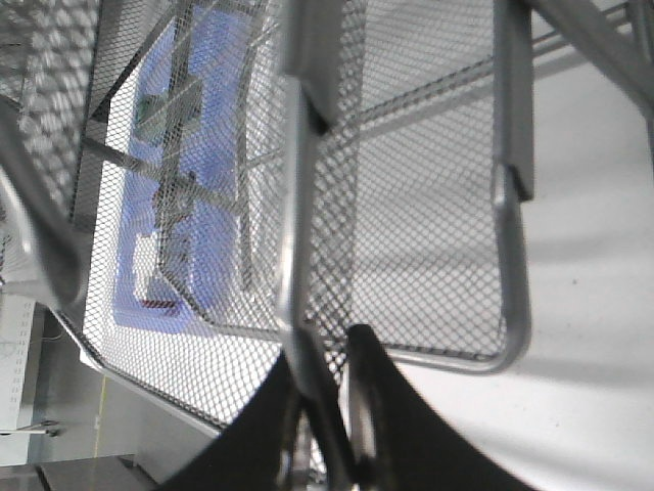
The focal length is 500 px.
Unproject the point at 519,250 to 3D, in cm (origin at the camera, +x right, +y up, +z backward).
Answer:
(4.5, -0.4, -11.6)

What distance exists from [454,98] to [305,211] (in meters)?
0.16

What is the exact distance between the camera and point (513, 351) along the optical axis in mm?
126

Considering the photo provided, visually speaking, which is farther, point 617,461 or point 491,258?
point 491,258

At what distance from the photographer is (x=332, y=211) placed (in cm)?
9.3

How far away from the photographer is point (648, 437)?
14.7 cm

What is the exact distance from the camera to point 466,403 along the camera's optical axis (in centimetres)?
19.9

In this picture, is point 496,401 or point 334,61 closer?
point 334,61

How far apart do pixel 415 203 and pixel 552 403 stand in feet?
0.33

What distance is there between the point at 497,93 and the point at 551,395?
111 millimetres

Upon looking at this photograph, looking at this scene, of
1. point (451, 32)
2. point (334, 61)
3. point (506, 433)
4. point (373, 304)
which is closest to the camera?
point (334, 61)

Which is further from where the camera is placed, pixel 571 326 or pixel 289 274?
pixel 571 326

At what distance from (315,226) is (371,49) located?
0.653ft

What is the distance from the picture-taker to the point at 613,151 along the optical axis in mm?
164

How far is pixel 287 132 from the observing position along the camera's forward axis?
0.08 meters

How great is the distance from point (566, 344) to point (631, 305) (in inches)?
0.96

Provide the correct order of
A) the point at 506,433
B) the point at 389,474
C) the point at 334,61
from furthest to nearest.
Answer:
the point at 506,433
the point at 334,61
the point at 389,474

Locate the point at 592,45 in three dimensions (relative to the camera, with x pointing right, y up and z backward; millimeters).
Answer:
(60, 42, -114)

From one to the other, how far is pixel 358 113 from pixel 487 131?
114 millimetres

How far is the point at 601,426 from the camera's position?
158mm

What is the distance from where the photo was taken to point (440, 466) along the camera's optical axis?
0.06 metres

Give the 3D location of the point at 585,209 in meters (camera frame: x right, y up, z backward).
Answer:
(0.087, 0.008, -0.170)

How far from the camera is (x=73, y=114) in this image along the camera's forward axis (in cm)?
17.6
